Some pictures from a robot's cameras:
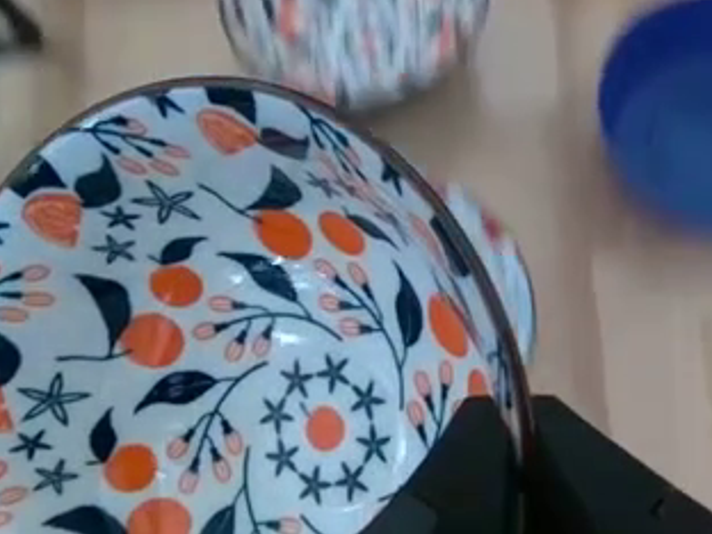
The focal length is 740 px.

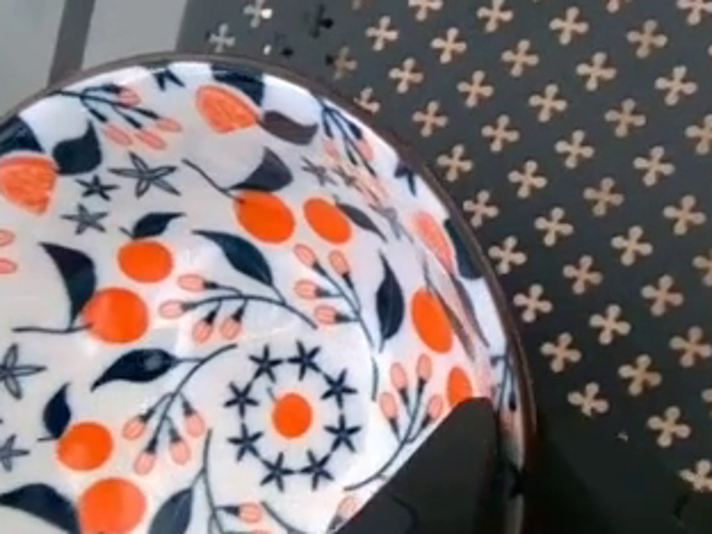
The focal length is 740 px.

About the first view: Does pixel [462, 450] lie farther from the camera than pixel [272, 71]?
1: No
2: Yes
1

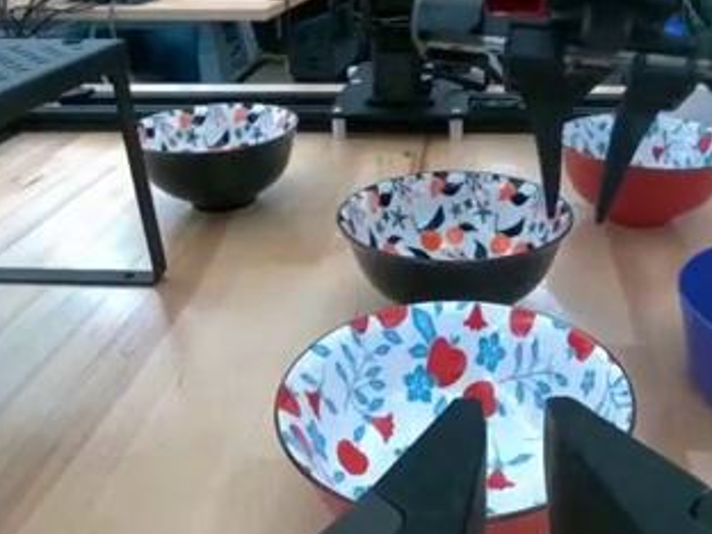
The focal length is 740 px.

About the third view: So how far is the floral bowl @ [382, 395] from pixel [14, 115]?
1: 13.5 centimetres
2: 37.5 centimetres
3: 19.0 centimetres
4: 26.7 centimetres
3

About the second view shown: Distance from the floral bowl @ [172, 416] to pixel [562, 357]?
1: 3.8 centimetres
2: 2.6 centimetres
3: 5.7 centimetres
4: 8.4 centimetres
4

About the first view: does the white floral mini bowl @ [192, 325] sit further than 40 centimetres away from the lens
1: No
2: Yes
1

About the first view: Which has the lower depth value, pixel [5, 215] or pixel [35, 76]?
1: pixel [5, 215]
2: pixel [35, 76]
1

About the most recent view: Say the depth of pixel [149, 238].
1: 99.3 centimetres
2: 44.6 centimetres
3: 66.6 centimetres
2

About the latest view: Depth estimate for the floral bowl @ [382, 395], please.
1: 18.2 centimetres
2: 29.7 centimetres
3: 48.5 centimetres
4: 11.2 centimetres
2

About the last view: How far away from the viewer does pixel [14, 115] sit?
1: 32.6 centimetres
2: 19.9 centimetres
1

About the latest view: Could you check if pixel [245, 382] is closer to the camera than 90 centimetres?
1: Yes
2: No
1

